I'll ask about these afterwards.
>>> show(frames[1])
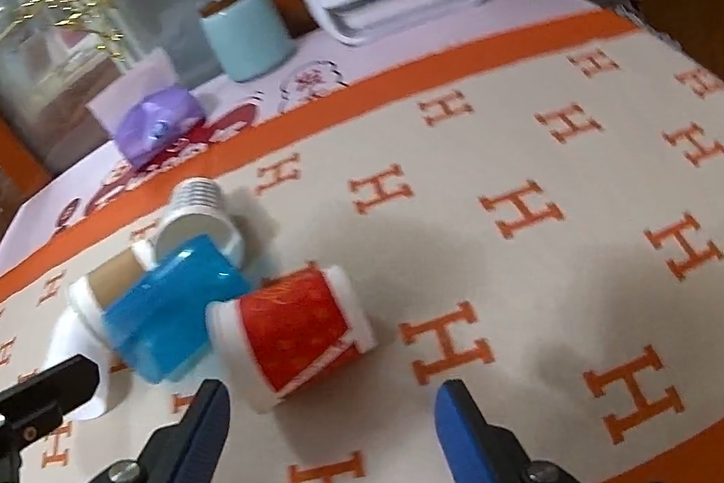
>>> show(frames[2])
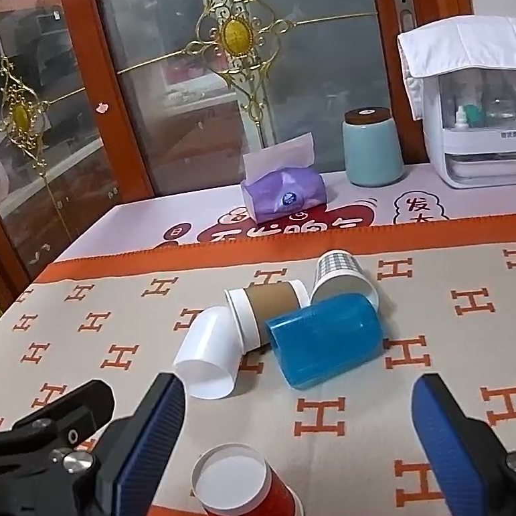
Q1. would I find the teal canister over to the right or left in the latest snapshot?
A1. Right.

